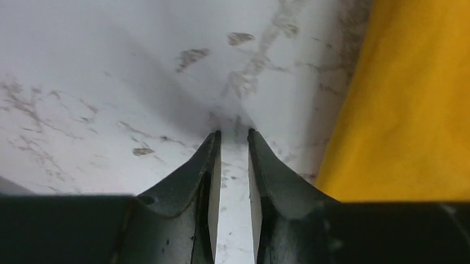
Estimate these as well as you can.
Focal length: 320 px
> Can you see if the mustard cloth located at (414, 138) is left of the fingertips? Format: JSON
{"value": false}
